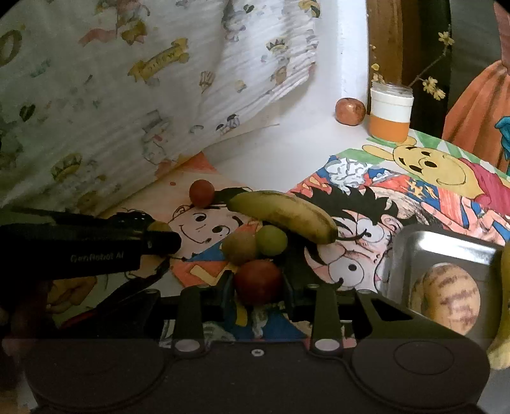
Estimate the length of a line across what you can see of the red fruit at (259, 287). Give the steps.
True size ≈ 2.7 cm
Edges: (252, 261), (264, 304)
Size in pixels = √((264 - 252)² + (304 - 261)²) = 45 px
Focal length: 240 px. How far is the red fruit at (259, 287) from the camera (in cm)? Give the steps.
Distance = focal length × true size / size in pixels = 240 × 2.7 / 45 = 14.4 cm
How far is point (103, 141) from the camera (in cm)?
19.3
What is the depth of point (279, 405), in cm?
3.7
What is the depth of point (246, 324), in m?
0.147
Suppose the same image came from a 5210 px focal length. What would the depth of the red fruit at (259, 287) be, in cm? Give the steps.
Distance = focal length × true size / size in pixels = 5210 × 2.7 / 45 = 312.6 cm
